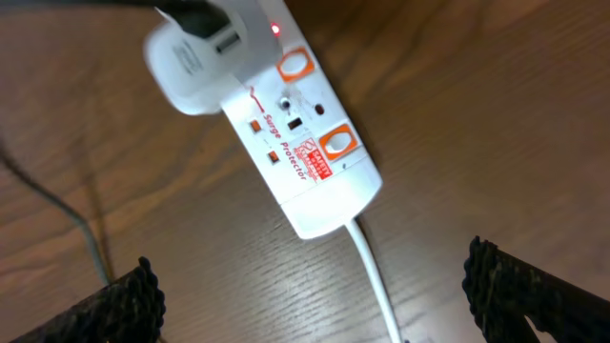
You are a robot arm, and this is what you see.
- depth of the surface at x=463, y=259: 22.0 cm
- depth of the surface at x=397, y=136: 21.1 cm
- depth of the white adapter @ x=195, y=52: 15.5 cm
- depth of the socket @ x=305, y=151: 19.2 cm
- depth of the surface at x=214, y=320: 24.9 cm
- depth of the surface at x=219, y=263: 23.9 cm
